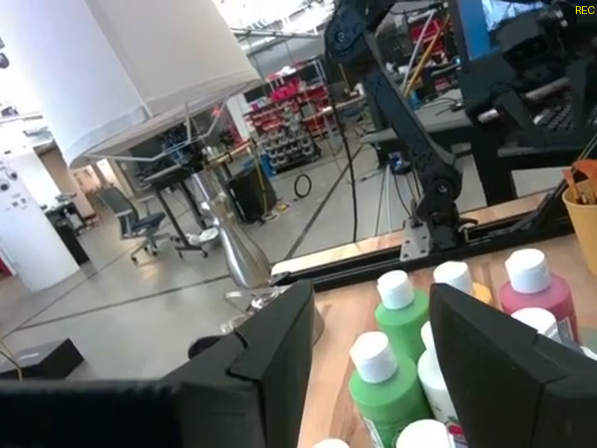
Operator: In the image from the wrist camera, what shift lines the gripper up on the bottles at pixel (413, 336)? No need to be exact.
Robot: right 5 cm / down 14 cm
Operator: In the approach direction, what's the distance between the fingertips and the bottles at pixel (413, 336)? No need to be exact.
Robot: 18 cm
